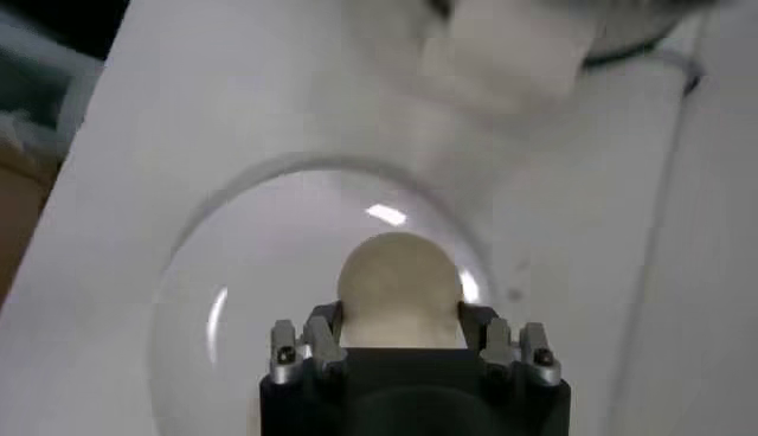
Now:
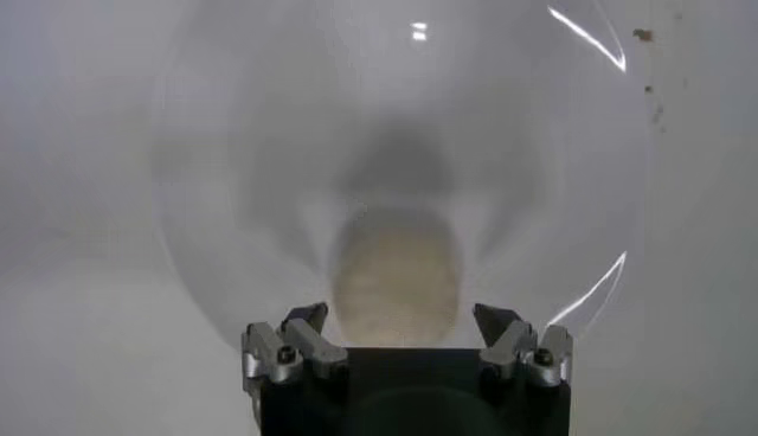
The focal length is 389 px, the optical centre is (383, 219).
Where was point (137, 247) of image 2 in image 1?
[123, 338]
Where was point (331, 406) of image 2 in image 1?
on the gripper
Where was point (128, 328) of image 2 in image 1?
[89, 396]
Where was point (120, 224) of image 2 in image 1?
[117, 319]
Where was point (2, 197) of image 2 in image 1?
[42, 275]
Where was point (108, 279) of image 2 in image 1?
[91, 355]
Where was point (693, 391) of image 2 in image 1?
out of view
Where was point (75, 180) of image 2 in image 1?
[98, 279]
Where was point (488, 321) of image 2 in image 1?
on the gripper
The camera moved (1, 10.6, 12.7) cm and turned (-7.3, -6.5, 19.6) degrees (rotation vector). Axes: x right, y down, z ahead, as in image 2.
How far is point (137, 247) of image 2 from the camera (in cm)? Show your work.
Same point in image 1: (123, 338)
Lens distortion: small
With the camera's turn undone = (123, 338) rotated by (7.3, 6.5, -19.6) degrees = (231, 346)
Disparity in y = 346 - 247 = 99 px
Pixels from centre = 346 - 219 = 127 px
Depth = (focal length * move down - pixels from centre * move ahead) / disparity = (389 * 10.6 - 127 * 12.7) / 99 = (4123.4 - 1612.9) / 99 = 2510.5 / 99 = 25.4 cm
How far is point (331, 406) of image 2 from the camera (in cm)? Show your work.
Same point in image 1: it moves with the camera, so can't triangulate
Depth by eye ~ 13.3 cm
